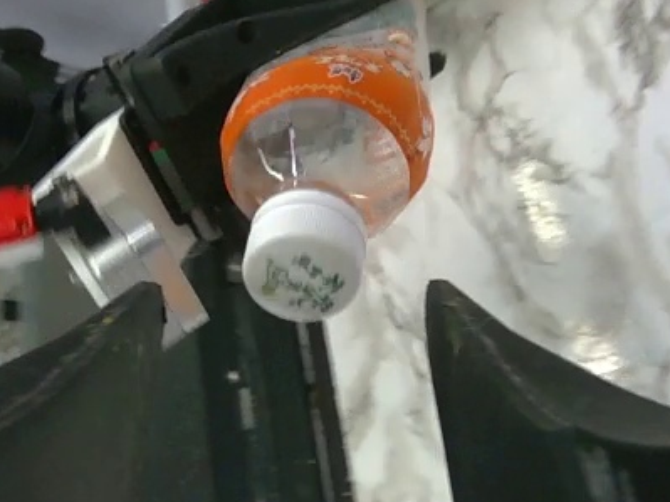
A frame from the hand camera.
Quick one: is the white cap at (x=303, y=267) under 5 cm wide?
yes
